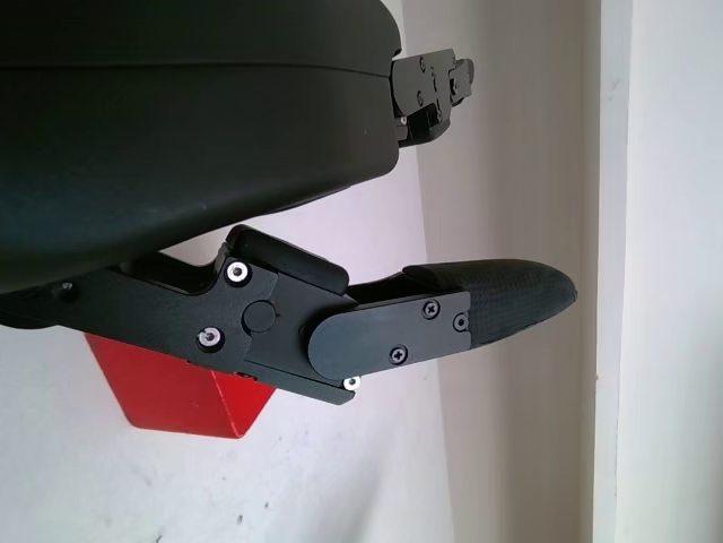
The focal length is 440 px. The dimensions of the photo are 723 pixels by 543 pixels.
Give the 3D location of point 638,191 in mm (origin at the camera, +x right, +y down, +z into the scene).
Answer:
(286, -78, 452)

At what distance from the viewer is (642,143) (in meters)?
0.436

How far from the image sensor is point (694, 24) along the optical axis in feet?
1.288

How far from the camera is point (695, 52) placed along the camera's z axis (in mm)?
399

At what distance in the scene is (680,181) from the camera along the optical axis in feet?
1.437

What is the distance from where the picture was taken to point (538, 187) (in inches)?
19.83

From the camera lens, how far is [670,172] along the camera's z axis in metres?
0.437

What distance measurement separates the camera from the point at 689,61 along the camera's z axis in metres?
0.402

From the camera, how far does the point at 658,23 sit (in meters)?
0.399

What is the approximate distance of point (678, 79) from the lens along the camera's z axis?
409mm
